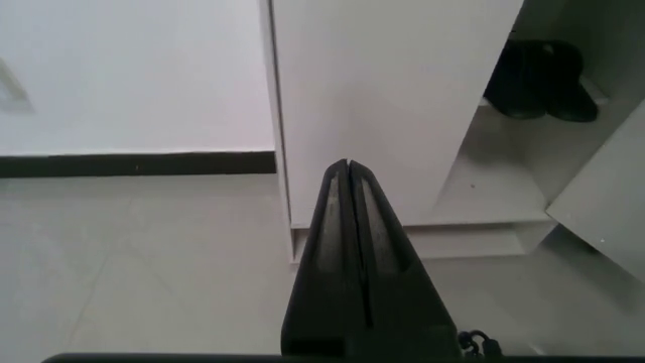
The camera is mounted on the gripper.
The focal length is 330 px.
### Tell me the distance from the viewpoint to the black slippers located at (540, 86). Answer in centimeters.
About 53.9 centimeters.

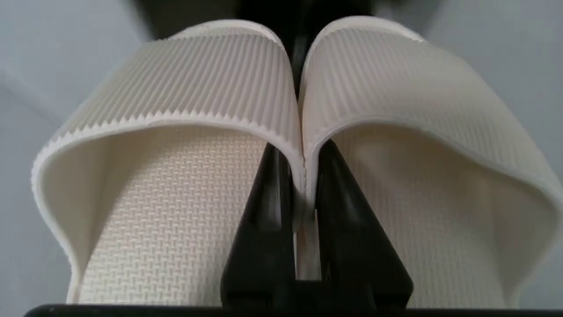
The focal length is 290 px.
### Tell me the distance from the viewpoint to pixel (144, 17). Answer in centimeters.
About 28.3 centimeters.

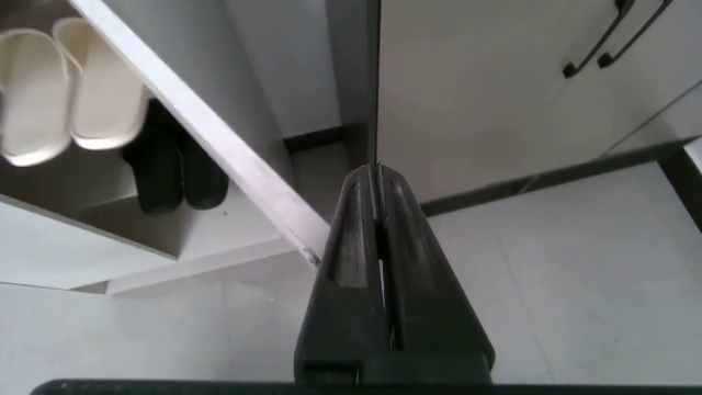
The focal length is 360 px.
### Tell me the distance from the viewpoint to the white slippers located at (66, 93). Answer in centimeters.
About 41.8 centimeters.

